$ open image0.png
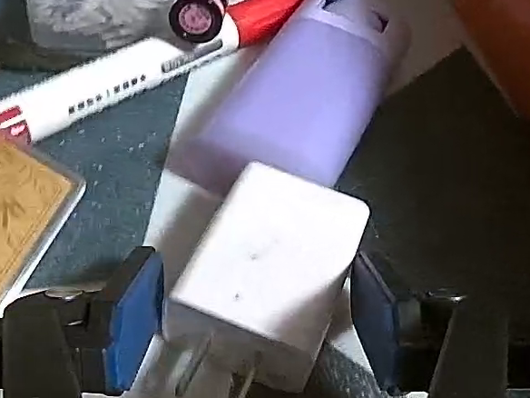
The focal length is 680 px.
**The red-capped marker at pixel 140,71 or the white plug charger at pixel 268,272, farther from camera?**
the red-capped marker

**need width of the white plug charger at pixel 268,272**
roughly 3.2 cm

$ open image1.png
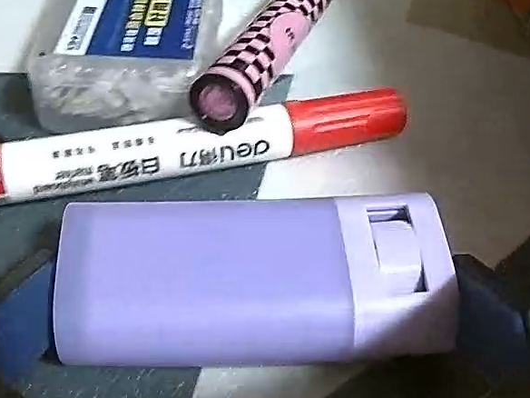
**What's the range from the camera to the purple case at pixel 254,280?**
roughly 12.7 cm

